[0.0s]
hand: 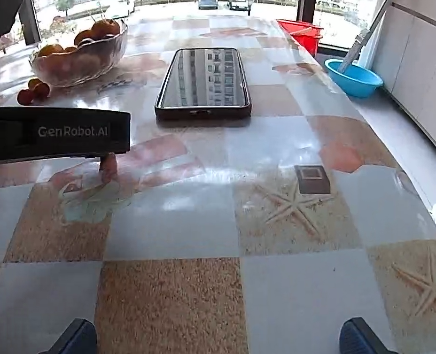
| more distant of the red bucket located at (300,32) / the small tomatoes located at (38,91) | The red bucket. |
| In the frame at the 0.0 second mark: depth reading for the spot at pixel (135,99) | 0.25 m. |
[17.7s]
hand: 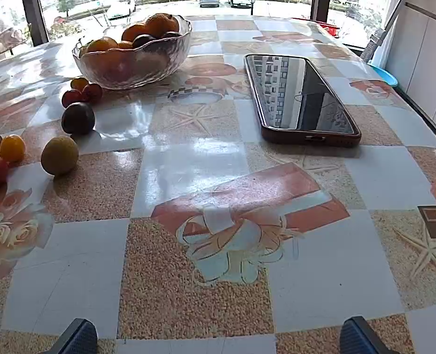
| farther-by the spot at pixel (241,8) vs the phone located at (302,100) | 2.96 m. |
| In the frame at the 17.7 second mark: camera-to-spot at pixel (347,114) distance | 0.21 m. |
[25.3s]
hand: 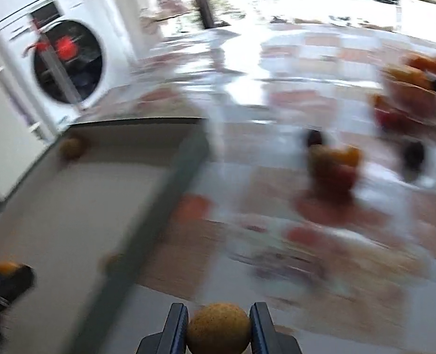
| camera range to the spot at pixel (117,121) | 0.31 m. |
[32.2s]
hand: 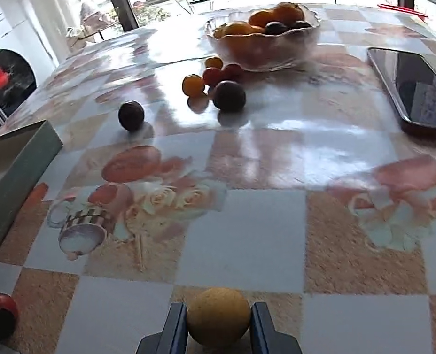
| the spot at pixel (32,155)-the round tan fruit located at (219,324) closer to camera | The round tan fruit located at (219,324). |
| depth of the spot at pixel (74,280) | 0.16 m. |
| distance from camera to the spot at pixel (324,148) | 0.19 m. |
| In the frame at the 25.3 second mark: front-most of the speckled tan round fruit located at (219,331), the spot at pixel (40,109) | The speckled tan round fruit located at (219,331). |
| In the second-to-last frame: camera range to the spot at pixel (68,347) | 0.13 m. |
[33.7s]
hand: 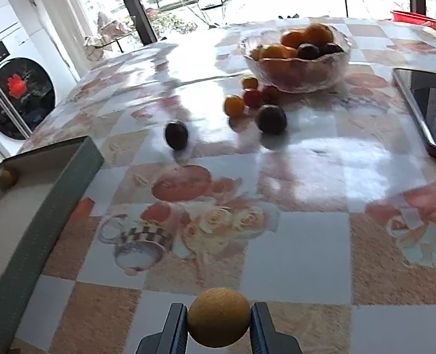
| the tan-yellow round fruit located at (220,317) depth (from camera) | 0.10 m. |
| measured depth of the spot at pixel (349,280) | 0.15 m. |
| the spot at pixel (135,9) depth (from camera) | 1.62 m. |
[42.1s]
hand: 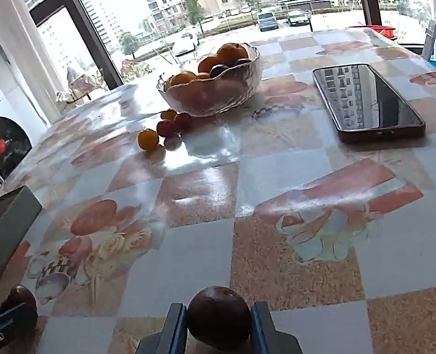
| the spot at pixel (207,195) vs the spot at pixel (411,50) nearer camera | The spot at pixel (207,195). |
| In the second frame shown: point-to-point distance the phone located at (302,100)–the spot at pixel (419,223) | 0.13 m. |
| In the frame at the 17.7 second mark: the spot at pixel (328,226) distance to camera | 0.14 m. |
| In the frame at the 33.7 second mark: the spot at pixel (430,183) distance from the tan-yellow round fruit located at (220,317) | 0.19 m. |
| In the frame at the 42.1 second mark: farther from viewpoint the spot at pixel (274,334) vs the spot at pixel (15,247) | The spot at pixel (15,247). |
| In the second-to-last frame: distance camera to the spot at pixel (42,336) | 0.17 m. |
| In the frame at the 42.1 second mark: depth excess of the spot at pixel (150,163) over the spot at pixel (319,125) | 0.04 m. |
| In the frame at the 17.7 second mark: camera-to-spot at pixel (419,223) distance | 0.14 m. |
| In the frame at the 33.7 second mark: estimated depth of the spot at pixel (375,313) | 0.13 m. |
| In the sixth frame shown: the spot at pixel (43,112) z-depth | 1.72 m. |
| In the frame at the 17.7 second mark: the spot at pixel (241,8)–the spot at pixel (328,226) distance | 3.75 m. |
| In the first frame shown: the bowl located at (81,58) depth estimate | 0.27 m. |
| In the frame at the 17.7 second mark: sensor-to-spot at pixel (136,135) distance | 0.21 m. |
